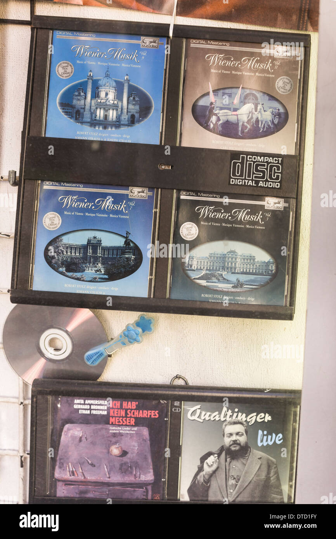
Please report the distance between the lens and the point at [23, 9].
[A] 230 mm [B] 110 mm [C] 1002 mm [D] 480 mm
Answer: [D] 480 mm
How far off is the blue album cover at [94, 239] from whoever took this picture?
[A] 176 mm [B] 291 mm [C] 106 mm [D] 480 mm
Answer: [D] 480 mm
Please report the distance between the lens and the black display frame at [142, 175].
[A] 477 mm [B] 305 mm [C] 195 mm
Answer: [A] 477 mm
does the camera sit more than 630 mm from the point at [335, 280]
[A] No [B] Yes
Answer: [A] No
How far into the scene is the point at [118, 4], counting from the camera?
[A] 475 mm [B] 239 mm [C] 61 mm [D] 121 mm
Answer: [A] 475 mm
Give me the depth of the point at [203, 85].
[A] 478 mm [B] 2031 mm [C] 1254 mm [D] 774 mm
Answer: [A] 478 mm
